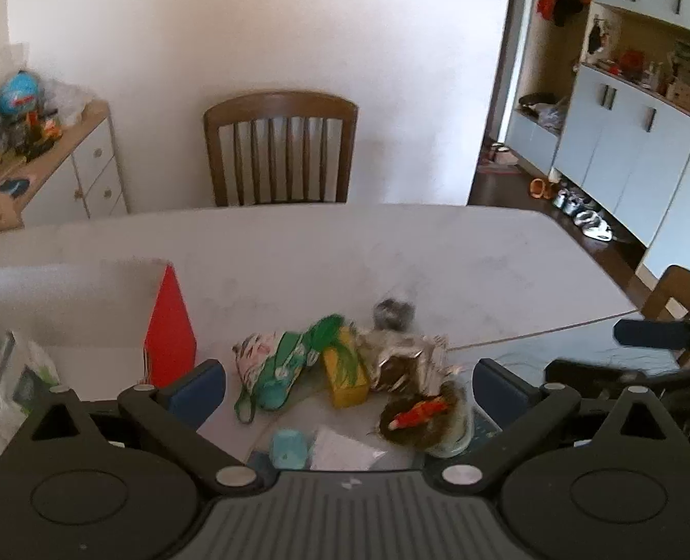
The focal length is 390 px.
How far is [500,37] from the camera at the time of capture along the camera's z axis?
102.6 centimetres

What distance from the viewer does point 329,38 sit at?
0.959 meters

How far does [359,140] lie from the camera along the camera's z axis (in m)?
1.206

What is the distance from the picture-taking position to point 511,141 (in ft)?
8.933

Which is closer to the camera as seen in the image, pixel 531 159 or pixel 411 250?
pixel 411 250

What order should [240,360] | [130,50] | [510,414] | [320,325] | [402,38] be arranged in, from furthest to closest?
[402,38] → [130,50] → [320,325] → [240,360] → [510,414]

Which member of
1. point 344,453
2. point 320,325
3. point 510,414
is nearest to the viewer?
point 510,414

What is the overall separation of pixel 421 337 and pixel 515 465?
30.8 cm

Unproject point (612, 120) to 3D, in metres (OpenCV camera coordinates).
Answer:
(1.561, -0.920, 1.707)

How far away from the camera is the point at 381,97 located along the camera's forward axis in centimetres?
111.8

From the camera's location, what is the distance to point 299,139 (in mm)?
1101

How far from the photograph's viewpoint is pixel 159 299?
0.265 metres

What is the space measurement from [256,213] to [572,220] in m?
2.241

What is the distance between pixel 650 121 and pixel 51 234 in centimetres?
243.0

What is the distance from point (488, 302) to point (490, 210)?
0.234m

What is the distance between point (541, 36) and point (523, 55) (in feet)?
0.762

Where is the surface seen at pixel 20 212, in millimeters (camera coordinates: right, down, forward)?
(-593, -118, 510)

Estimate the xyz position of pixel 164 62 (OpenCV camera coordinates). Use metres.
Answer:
(-0.521, -0.621, 0.889)

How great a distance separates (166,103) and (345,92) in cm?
54.9

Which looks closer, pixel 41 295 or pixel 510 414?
pixel 510 414

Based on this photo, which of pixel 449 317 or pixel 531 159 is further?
pixel 531 159

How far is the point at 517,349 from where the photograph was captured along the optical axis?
0.391 meters

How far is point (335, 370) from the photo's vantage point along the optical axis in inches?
12.76
